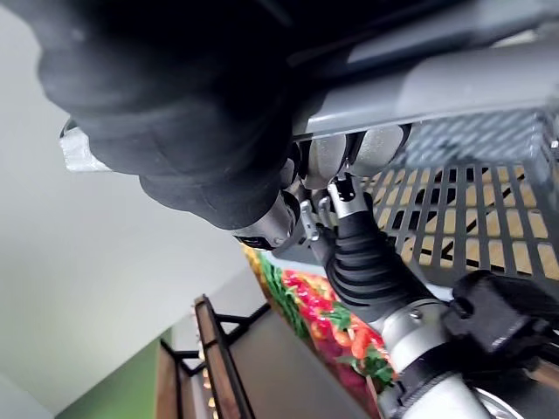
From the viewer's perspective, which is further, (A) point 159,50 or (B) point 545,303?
(B) point 545,303

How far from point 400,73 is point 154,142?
2.25 inches

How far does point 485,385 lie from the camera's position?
0.166m

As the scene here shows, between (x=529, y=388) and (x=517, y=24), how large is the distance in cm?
20.8

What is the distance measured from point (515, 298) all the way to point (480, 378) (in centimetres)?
5.7

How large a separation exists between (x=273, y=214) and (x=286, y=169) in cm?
1.6

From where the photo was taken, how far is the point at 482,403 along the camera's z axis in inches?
6.31

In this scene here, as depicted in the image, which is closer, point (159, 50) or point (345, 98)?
point (159, 50)

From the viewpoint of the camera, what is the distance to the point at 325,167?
10.4 centimetres

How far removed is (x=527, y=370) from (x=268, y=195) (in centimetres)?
20.7

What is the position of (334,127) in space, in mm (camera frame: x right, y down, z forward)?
(14, -21, 60)

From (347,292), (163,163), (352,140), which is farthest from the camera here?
(347,292)

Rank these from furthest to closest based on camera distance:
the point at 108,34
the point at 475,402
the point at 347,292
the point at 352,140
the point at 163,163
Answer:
the point at 347,292, the point at 475,402, the point at 352,140, the point at 163,163, the point at 108,34

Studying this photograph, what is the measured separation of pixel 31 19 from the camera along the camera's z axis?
0.108ft

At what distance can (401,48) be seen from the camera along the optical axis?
0.205ft

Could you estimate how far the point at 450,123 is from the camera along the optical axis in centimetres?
33.5

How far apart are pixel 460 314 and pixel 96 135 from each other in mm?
237

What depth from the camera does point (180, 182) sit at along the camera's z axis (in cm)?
6.1

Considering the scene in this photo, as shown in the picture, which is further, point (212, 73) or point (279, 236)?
point (279, 236)

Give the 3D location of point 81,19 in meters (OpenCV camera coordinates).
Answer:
(-0.023, -0.024, 0.032)

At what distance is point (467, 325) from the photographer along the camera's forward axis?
0.185 m

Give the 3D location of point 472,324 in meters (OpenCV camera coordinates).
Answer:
(0.138, 0.073, 0.182)

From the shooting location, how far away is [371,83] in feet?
0.198
